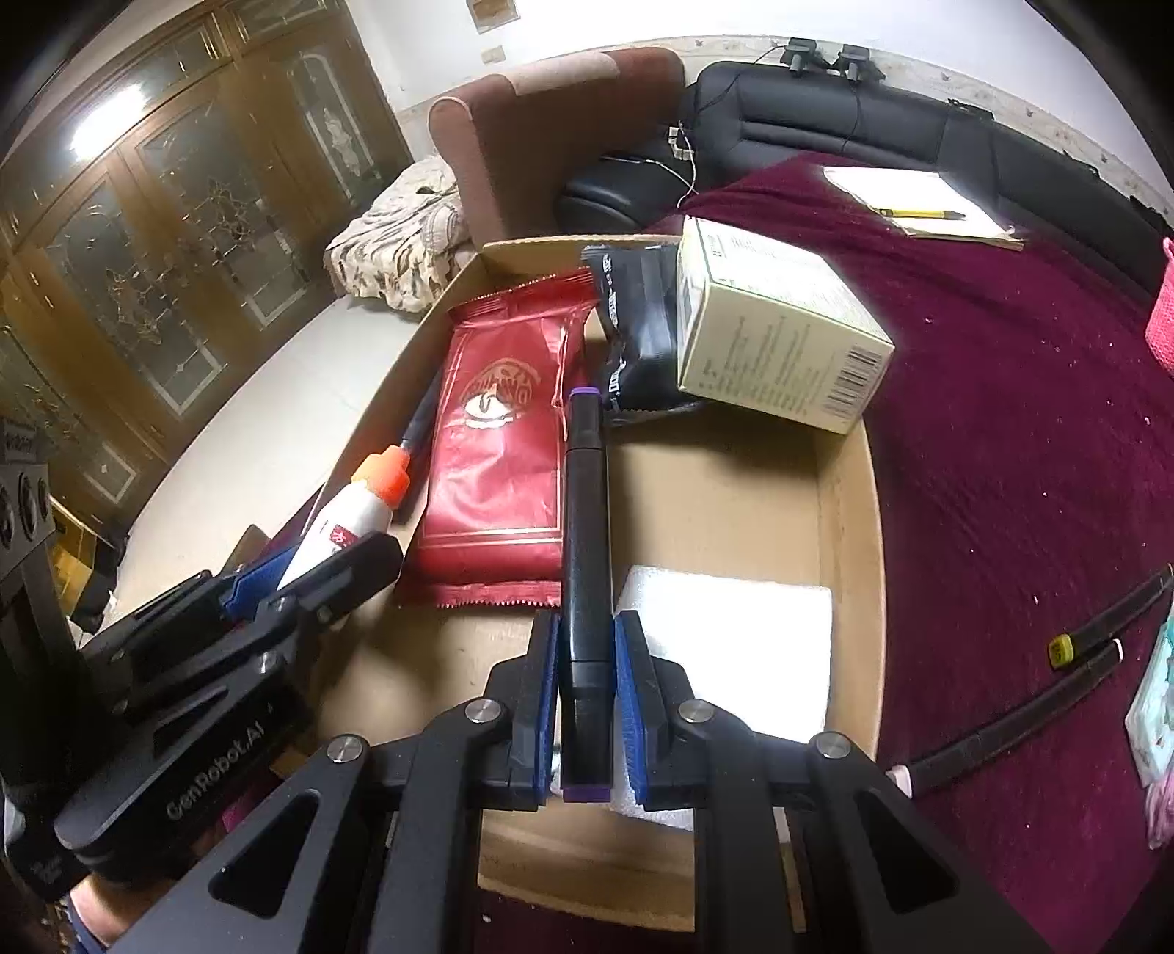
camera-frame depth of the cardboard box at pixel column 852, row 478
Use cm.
about 14.1 cm
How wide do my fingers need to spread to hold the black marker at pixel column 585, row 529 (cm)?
about 1.4 cm
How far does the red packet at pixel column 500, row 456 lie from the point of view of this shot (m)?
about 0.170 m
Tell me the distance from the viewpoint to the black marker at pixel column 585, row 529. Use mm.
about 135 mm
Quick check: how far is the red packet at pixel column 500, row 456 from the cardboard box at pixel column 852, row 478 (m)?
about 0.132 m
